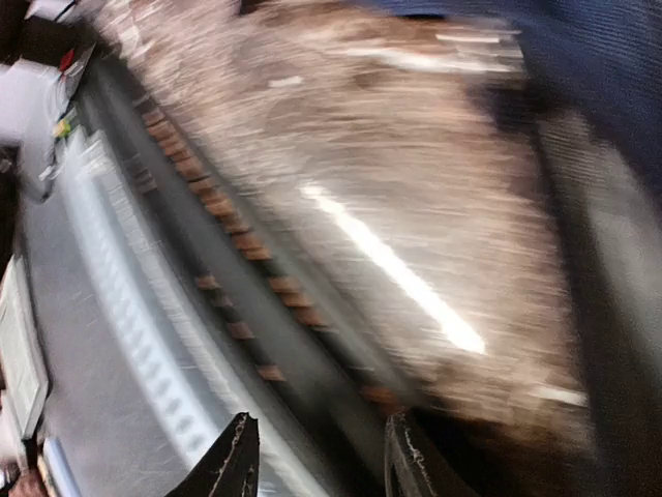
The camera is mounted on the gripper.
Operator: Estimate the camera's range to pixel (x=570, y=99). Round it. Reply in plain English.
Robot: Pixel (x=570, y=99) sits 3 inches from the camera.
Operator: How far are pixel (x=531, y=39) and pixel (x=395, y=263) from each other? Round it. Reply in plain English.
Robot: Between pixel (x=531, y=39) and pixel (x=395, y=263), the distance is 3 inches.
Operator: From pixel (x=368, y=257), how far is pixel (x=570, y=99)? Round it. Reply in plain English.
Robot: Going straight from pixel (x=368, y=257) to pixel (x=570, y=99) covers 3 inches.
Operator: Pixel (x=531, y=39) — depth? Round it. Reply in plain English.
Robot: From the look of it, pixel (x=531, y=39) is 3 inches from the camera.
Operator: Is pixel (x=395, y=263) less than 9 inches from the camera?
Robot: Yes.
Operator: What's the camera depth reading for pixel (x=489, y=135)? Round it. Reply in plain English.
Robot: Pixel (x=489, y=135) lies at roughly 3 inches from the camera.
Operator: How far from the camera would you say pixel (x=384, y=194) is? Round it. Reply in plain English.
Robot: The distance between the lens and pixel (x=384, y=194) is 4 inches.
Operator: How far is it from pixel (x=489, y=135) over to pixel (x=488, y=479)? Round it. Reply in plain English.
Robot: The straight-line distance between pixel (x=489, y=135) and pixel (x=488, y=479) is 4 inches.
